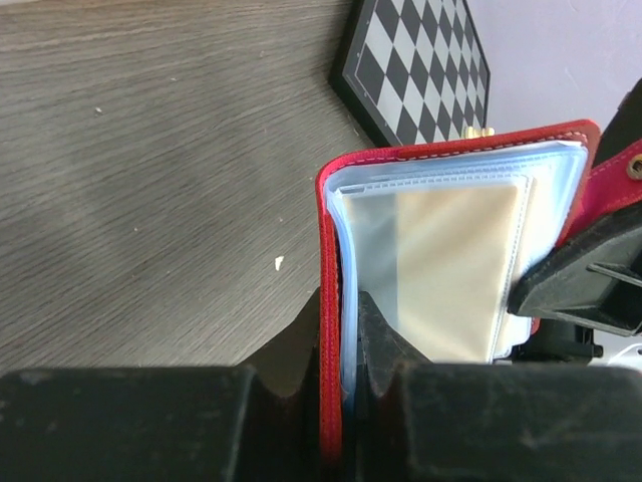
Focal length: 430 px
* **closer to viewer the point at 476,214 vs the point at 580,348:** the point at 476,214
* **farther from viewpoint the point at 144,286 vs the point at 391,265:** the point at 144,286
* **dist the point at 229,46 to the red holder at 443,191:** 19 cm
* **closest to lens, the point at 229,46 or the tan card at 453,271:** the tan card at 453,271
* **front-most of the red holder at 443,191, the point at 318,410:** the point at 318,410
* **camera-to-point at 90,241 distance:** 18 cm
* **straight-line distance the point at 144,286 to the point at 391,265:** 13 cm
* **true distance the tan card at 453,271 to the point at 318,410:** 7 cm
